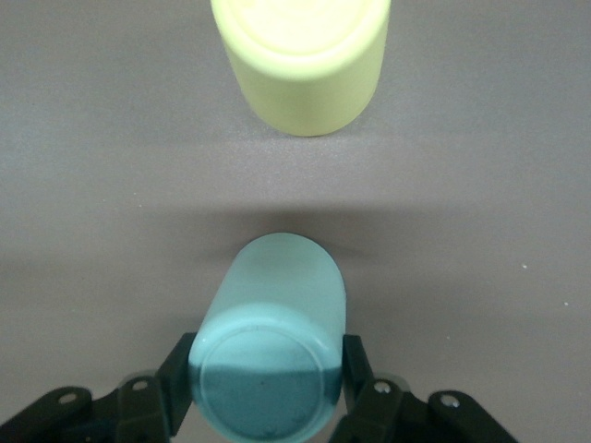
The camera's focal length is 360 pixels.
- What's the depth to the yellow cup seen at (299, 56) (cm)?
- 11.0 cm.
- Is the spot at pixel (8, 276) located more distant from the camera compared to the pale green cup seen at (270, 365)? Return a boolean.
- True
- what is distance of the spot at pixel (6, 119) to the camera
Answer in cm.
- 20.0 cm.
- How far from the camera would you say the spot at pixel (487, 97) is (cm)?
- 18.4 cm.
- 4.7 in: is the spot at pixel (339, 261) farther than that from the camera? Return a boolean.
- True
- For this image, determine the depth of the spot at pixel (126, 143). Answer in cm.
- 19.8 cm.
